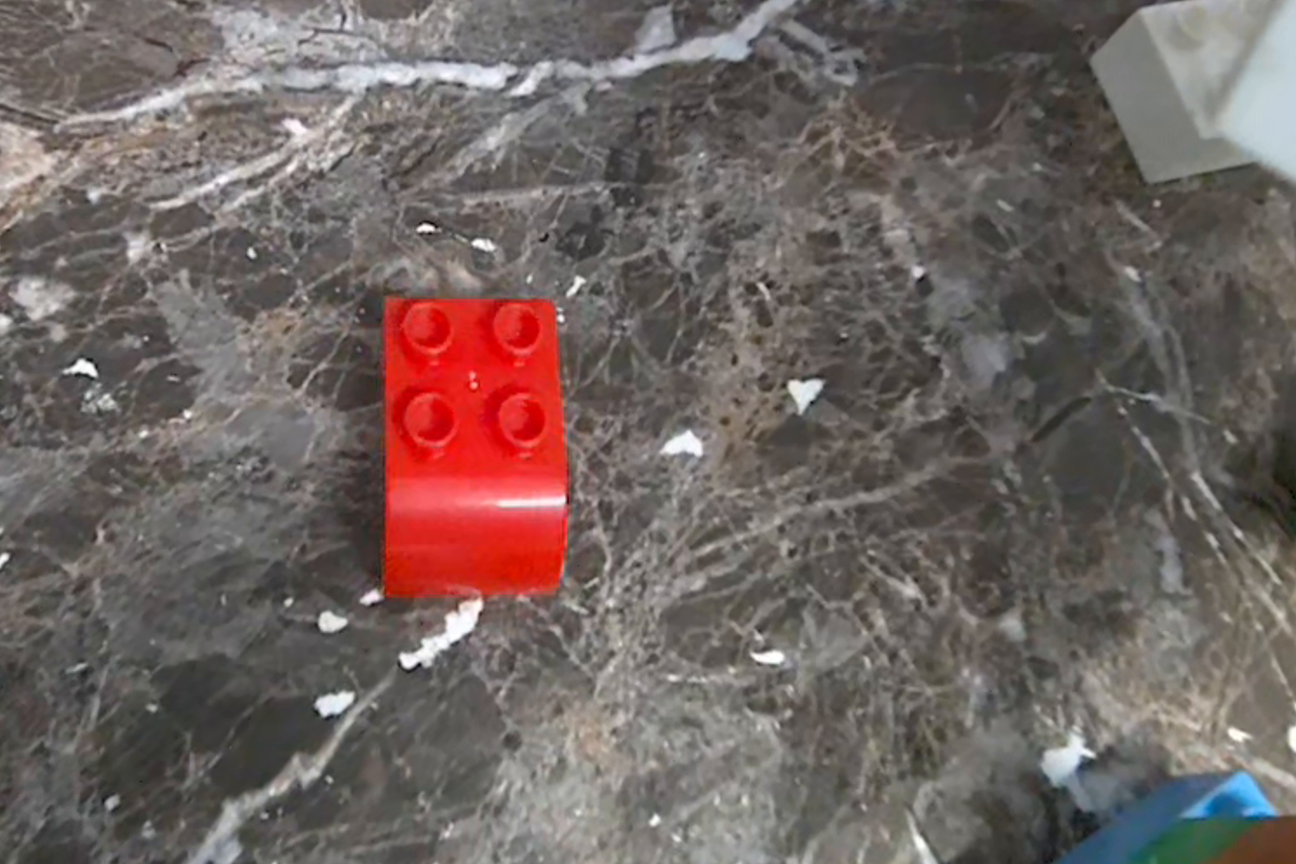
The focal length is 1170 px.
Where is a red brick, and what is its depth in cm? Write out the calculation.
Position in the image: (475, 442)
Edge pixels: (384, 447), (565, 448)
Apparent span = sqrt((565 - 384)^2 + (448 - 447)^2) = 181 px
Physical span ≈ 3.1 cm
Depth = focal length * physical span / apparent span = 1170 * 3.1 / 181 = 20.0 cm
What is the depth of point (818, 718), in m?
0.21
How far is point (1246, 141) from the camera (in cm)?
10.8
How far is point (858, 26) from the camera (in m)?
0.27
